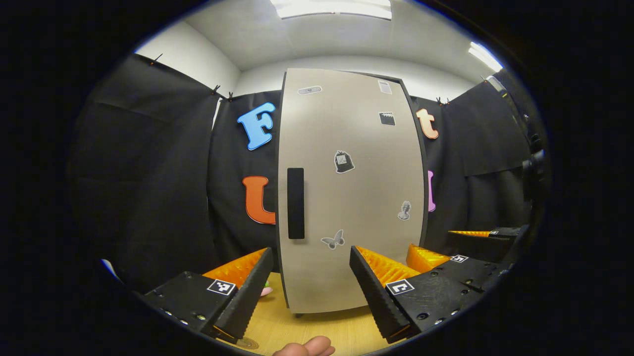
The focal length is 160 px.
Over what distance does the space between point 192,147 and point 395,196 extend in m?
0.94

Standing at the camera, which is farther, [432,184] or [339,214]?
[432,184]

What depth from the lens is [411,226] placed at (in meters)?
0.31

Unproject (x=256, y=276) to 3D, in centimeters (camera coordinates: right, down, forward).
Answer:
(-4.5, 8.2, 9.2)

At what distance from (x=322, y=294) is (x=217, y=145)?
3.184 feet

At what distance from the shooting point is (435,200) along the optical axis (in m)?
0.77

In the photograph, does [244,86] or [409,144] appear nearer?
[409,144]

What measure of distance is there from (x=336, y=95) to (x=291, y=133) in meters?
0.16

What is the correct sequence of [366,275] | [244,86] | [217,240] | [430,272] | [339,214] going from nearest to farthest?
[430,272] → [366,275] → [339,214] → [217,240] → [244,86]

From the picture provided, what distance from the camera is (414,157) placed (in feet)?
1.05

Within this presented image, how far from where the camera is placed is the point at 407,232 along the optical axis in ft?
1.00

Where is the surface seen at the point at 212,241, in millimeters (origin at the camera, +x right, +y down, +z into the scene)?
(-605, 403, 716)

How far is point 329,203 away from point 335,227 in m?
0.06

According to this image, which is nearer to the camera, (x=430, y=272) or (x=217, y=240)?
(x=430, y=272)

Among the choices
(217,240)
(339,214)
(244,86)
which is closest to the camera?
(339,214)

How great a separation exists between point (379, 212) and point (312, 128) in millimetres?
248

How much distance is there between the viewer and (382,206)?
1.017ft

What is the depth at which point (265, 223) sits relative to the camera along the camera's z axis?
29.30 inches

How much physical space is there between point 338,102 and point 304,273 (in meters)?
0.45

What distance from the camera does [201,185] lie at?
0.71 metres

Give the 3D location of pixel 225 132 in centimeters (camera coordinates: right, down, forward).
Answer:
(-55.9, -33.4, 82.6)

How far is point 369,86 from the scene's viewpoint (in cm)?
34.6

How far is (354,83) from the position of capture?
13.67 inches
